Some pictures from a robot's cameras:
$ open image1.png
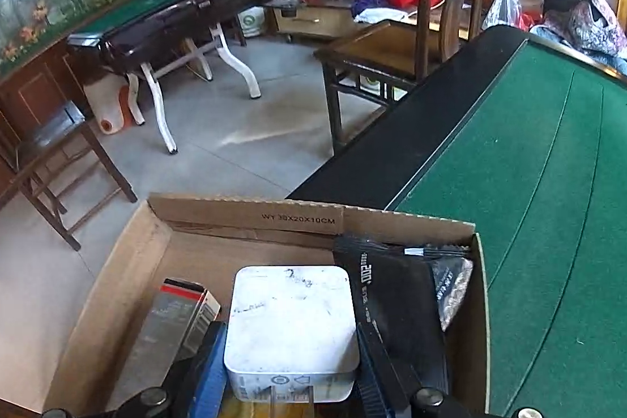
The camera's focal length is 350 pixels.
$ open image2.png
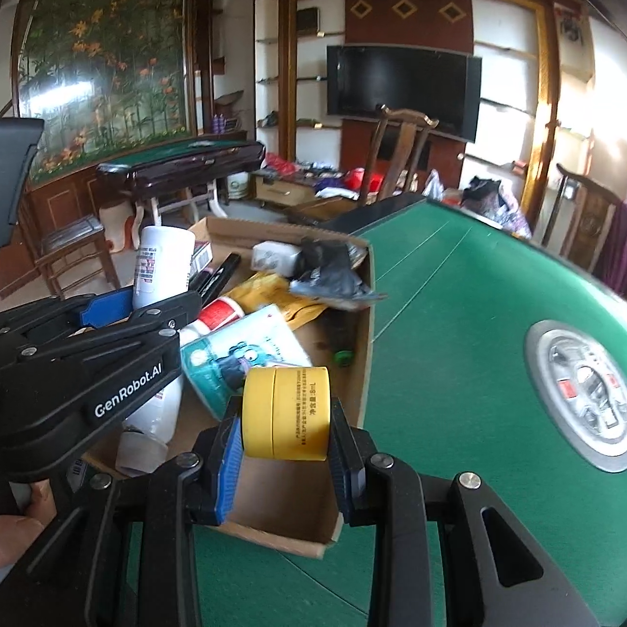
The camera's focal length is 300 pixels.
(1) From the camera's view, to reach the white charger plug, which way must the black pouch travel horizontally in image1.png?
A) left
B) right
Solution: A)
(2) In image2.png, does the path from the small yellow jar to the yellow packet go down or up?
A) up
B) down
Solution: A)
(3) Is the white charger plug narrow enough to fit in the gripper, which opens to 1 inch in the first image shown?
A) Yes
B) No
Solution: B)
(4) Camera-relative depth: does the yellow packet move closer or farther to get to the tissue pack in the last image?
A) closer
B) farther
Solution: A)
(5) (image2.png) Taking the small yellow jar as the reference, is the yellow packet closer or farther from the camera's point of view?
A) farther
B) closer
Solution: A)
